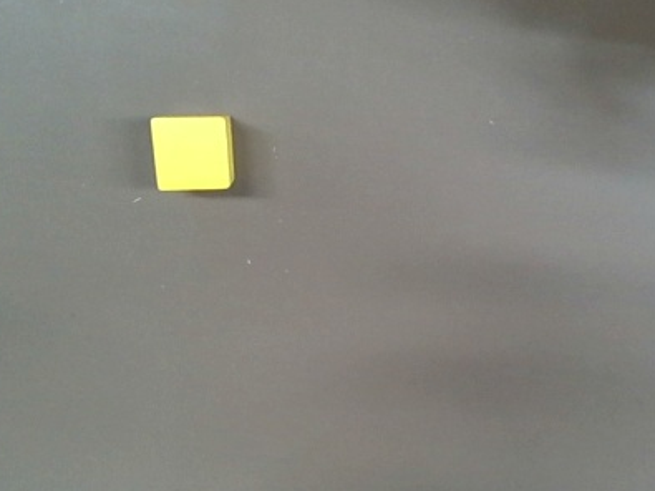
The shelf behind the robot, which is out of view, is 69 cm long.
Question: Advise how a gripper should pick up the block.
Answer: grip it by two opposite sides

Question: Where along the depth axis is the yellow block at pixel column 193, row 155, counting from the camera? [cm]
Answer: 46

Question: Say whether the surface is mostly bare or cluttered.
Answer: mostly bare

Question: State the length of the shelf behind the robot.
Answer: 69 cm

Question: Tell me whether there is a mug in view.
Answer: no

